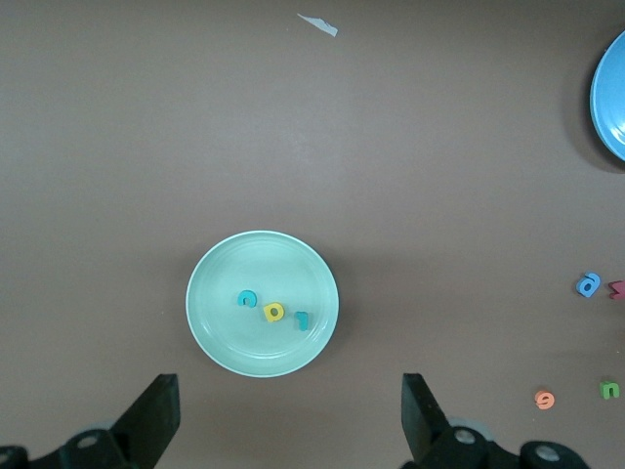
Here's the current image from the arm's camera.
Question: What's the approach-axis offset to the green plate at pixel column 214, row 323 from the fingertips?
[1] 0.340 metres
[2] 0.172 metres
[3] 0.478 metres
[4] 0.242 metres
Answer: 1

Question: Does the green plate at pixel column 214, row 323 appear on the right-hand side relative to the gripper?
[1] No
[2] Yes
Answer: 1

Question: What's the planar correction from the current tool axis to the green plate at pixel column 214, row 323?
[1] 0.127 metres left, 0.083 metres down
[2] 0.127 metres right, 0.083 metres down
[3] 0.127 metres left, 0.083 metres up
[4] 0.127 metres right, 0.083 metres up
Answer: 1

